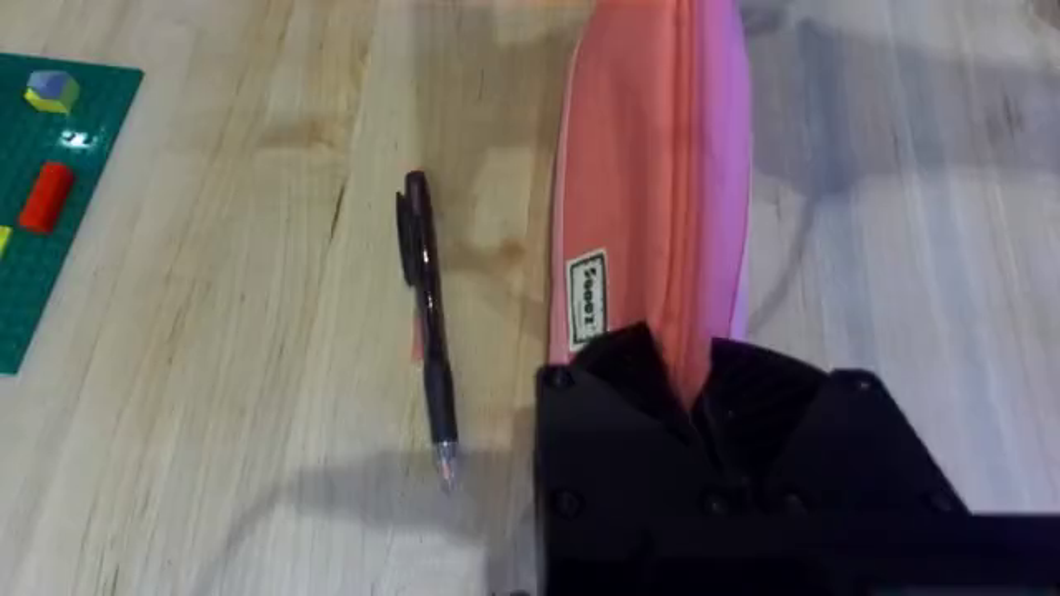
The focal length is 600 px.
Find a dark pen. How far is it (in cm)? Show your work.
Pixel: (428, 323)
Opposite edges: (408, 173), (446, 480)
Size in pixels = √((446 - 408)² + (480 - 173)²) = 309 px
True size ≈ 14.0 cm
Distance from the camera = focal length × true size / size in pixels = 600 × 14.0 / 309 = 27.2 cm
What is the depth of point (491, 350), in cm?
26.5
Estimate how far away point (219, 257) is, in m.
0.277
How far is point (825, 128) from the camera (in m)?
0.310
